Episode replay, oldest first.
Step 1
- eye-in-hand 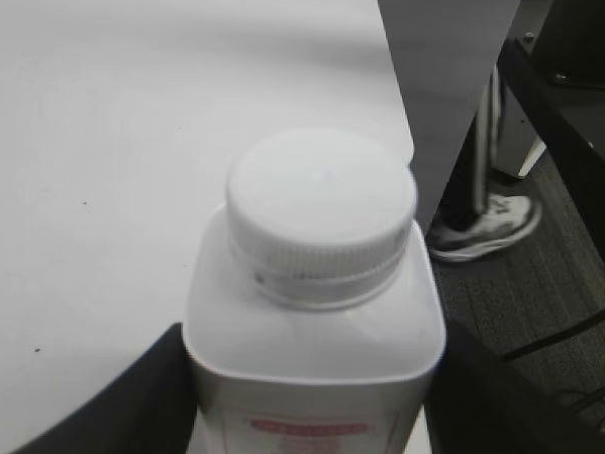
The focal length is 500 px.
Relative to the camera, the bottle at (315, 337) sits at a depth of 9.9 centimetres.
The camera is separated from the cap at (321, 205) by 9.3 centimetres.
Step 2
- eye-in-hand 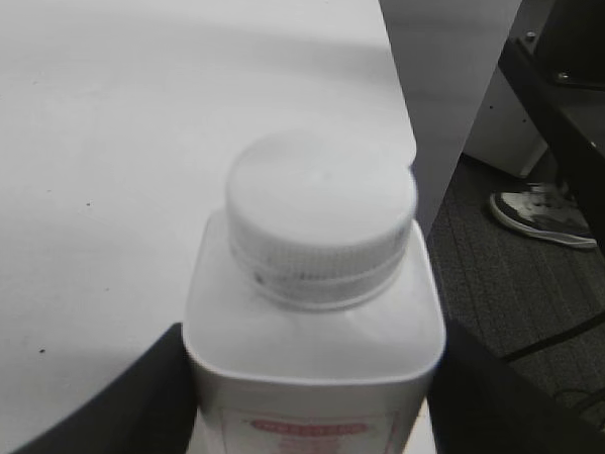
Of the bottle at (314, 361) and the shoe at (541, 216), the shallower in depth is the bottle.
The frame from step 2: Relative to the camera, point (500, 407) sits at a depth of 8.3 centimetres.
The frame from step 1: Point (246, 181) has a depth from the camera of 9.6 centimetres.
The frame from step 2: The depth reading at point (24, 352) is 19.4 centimetres.
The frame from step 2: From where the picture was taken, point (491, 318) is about 103.4 centimetres away.
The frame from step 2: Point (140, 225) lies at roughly 24.5 centimetres from the camera.
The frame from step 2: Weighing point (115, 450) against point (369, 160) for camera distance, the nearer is point (115, 450).
